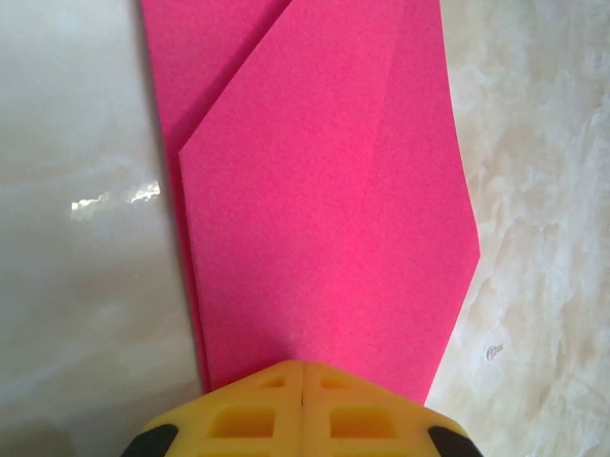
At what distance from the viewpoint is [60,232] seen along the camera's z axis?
0.208 ft

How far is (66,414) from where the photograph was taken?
6.5 centimetres

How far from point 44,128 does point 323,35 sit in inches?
2.44

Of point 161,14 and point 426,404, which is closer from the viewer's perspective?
point 161,14

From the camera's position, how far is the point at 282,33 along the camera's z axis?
8.6cm

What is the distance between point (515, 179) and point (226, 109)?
0.433 feet

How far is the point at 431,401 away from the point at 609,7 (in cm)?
23.9

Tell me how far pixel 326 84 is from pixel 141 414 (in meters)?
0.079

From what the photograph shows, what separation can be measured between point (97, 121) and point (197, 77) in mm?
20

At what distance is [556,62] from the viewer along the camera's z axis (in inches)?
7.27

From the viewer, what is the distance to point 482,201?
14.8 cm

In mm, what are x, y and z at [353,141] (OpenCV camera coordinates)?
(12, -22, 101)

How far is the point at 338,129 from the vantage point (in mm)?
98

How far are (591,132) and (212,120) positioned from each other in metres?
0.226

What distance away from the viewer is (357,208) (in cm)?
10.3

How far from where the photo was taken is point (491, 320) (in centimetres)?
15.7

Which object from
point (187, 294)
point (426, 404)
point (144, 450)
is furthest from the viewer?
point (426, 404)

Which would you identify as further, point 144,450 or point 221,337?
point 221,337

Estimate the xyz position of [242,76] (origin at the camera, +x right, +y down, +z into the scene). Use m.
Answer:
(-0.012, -0.030, 0.080)

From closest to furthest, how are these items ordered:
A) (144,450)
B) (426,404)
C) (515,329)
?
(144,450) < (426,404) < (515,329)

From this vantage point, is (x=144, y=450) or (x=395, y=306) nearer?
(x=144, y=450)

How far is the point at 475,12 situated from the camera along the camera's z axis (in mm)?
139

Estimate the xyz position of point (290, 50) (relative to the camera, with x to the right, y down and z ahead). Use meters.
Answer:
(-0.003, -0.038, 0.087)
